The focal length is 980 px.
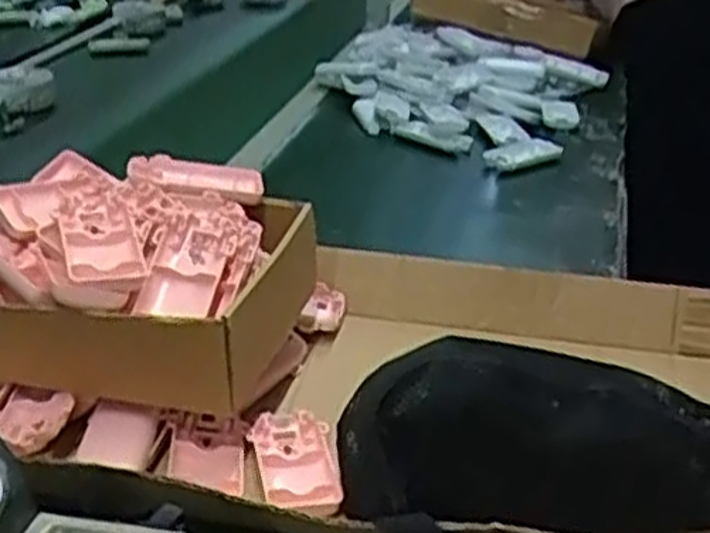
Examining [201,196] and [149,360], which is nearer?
[149,360]

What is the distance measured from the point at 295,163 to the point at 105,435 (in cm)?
61.9

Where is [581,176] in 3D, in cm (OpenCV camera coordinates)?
(26.4, -10.5, 114.2)

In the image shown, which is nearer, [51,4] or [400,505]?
[400,505]

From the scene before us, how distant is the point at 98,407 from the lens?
2.071 ft

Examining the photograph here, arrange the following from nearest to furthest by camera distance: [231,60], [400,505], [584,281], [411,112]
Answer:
[400,505] < [584,281] < [411,112] < [231,60]

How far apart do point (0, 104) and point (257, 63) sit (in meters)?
0.39

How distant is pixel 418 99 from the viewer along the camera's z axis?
1337 millimetres

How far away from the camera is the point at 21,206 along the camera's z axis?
669 millimetres

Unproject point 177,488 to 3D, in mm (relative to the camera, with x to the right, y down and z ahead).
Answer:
(-99, 124, 543)

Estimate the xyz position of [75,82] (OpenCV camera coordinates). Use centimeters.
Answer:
(-40.5, -26.6, 140.9)

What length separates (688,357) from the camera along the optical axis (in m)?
0.76

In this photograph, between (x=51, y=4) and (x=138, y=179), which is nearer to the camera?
(x=138, y=179)

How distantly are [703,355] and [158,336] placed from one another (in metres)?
0.43

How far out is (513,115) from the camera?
1332mm

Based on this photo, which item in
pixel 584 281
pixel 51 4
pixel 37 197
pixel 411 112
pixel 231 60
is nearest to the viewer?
pixel 37 197

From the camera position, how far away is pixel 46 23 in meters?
1.77

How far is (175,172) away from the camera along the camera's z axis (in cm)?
72.9

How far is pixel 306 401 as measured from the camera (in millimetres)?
724

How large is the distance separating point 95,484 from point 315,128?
29.72 inches

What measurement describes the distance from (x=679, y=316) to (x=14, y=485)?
0.53 meters

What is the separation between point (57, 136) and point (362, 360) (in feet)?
2.12

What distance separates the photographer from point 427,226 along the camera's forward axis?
44.73 inches
